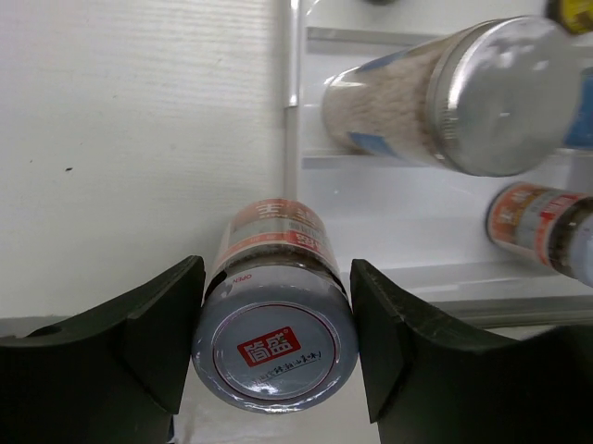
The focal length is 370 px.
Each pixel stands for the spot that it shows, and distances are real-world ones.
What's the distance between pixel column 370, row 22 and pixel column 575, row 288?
Roughly 33.8 cm.
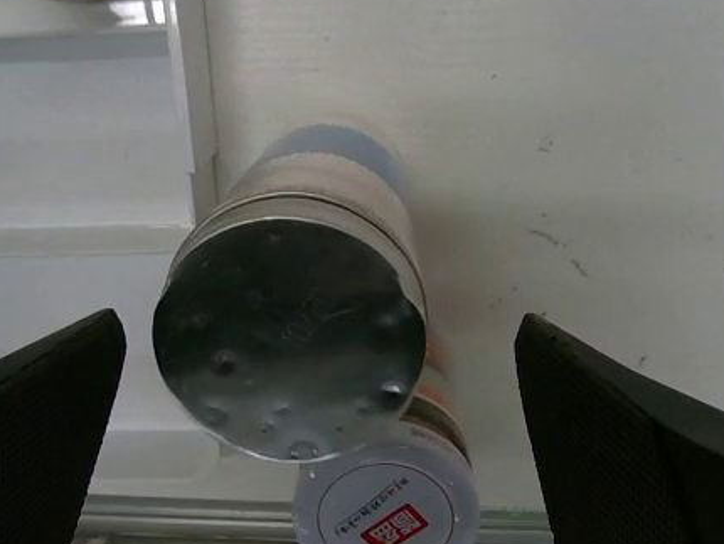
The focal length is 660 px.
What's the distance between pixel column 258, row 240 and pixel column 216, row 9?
Roughly 16.0 cm.
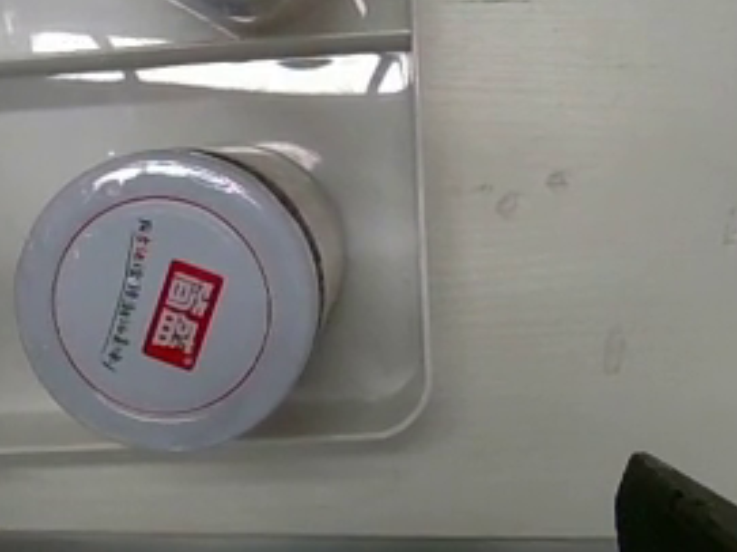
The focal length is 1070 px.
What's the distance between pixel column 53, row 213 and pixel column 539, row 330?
Roughly 15.2 cm.
